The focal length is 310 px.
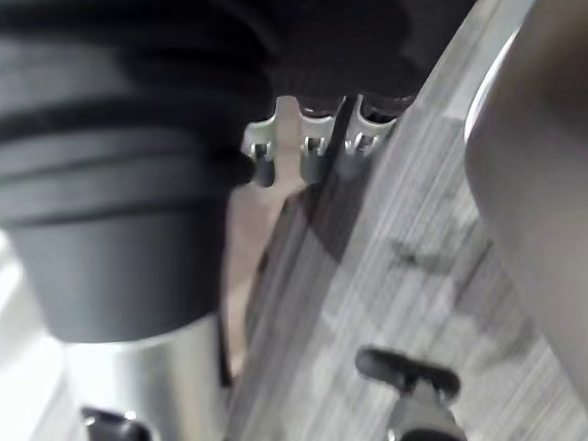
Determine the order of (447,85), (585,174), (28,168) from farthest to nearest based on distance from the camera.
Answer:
1. (447,85)
2. (585,174)
3. (28,168)

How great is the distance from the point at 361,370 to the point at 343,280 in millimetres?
284

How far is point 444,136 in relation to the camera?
53.5 centimetres

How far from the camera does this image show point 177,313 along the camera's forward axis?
7.5 cm

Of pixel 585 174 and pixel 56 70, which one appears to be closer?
pixel 56 70

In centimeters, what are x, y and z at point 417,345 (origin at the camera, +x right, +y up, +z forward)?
(24.4, -24.8, 61.3)

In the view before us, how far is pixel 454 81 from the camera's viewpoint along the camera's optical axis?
0.519m

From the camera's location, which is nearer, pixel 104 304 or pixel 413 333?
pixel 104 304

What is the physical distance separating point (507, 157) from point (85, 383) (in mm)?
193

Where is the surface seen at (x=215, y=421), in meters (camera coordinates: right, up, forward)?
(-0.023, -0.060, 0.088)

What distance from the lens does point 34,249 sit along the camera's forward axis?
6.7 centimetres

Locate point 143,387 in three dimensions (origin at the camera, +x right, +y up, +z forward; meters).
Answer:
(-0.039, -0.043, 0.076)

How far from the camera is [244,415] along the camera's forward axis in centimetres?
83.3

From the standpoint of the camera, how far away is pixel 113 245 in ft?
0.199

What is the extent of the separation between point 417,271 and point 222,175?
587 mm

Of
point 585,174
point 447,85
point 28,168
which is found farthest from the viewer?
point 447,85

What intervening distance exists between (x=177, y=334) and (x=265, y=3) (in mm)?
86

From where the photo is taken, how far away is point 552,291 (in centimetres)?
14.0

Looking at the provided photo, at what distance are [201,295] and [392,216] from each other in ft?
1.821

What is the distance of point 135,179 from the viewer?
0.204 ft

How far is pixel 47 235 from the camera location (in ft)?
0.200

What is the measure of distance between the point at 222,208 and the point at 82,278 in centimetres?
3.5

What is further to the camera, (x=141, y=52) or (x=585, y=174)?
(x=585, y=174)
